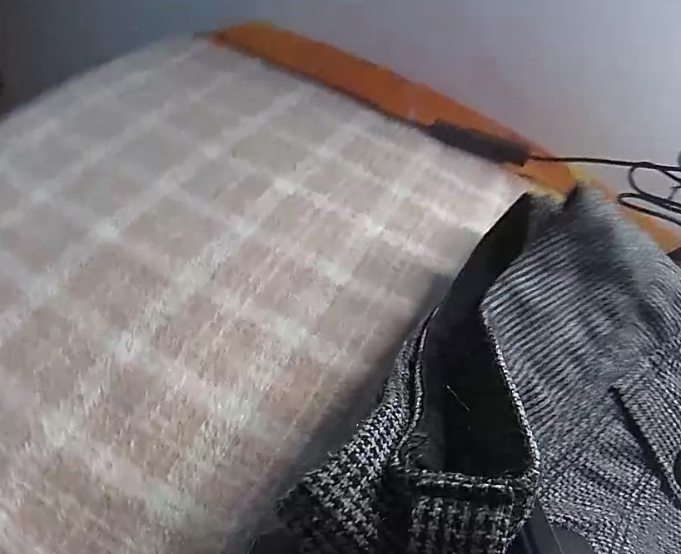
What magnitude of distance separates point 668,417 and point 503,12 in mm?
310

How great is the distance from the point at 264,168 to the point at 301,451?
6.09 inches

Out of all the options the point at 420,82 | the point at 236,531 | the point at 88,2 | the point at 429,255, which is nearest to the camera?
the point at 236,531

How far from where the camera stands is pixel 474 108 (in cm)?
38.3

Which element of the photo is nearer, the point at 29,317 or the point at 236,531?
the point at 236,531

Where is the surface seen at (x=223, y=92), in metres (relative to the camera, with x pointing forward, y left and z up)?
(0.309, 0.077, 0.120)

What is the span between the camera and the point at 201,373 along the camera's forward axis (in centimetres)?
16.9

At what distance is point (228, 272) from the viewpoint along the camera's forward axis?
205 mm

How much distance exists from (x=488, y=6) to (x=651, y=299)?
0.266 metres

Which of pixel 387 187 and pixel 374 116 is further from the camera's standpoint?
pixel 374 116

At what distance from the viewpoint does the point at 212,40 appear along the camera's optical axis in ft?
1.212

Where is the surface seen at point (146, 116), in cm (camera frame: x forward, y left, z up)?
(27.2, 11.4, 9.5)

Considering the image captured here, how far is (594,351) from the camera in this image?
0.518 ft

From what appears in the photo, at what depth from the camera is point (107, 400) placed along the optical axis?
153mm

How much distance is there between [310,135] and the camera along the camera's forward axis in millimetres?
295

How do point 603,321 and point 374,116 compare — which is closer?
point 603,321

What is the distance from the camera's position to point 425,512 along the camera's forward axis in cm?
8.6

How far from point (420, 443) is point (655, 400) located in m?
0.099

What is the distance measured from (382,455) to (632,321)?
0.403 feet

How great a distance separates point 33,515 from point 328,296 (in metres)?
0.138

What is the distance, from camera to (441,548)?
0.269ft

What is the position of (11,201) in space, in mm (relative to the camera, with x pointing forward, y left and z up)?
(204, 157, 42)

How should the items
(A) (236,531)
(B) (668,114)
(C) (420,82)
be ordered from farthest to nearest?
(C) (420,82), (B) (668,114), (A) (236,531)
